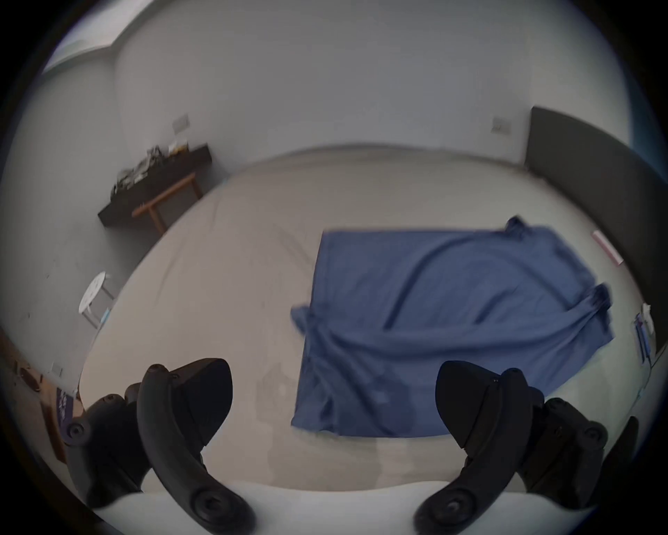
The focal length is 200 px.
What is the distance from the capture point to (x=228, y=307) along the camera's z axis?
30.4 centimetres

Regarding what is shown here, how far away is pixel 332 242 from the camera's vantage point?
1.287 feet

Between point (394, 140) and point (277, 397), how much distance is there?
4.263ft

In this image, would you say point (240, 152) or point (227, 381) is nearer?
point (227, 381)

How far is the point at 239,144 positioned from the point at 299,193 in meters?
0.906

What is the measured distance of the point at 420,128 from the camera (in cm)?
91.9

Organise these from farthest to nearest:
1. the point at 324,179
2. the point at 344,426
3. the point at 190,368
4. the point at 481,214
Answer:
the point at 324,179
the point at 481,214
the point at 344,426
the point at 190,368

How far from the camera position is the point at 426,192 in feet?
1.719

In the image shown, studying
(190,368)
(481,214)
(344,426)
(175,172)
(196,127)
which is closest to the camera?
(190,368)

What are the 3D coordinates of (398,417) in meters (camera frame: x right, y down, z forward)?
(0.068, 0.158, 0.164)

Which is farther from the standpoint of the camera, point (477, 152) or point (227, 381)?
point (477, 152)

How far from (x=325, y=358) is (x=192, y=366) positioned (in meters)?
0.174

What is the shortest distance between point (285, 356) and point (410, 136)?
4.201 feet

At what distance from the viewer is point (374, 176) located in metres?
0.645

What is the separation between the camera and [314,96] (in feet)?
2.776

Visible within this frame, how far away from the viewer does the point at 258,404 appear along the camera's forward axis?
0.628 ft

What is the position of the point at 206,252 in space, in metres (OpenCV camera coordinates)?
(-0.325, -0.042, 0.435)

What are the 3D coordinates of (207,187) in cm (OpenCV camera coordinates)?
(-101.5, -64.1, 128.3)

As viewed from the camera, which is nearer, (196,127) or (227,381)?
(227,381)

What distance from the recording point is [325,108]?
2.947ft

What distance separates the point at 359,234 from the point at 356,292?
0.152m

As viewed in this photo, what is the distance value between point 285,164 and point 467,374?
1.079m

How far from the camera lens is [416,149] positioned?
3.129 ft
